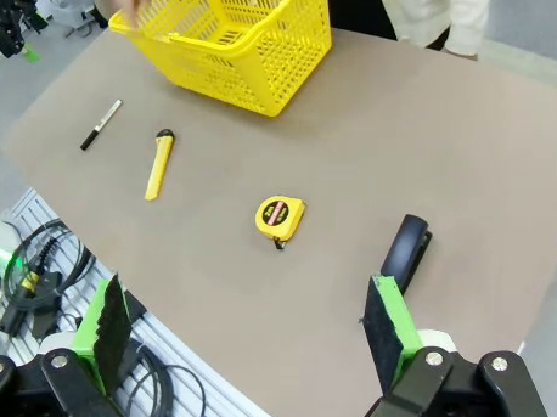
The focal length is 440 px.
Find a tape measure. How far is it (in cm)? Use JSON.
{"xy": [280, 214], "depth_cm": 58.3}
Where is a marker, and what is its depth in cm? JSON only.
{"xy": [103, 120], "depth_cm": 101.5}
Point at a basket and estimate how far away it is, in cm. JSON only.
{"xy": [231, 26], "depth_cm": 91.1}
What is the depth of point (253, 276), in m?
0.602
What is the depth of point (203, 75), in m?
0.736
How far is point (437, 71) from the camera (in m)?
0.635
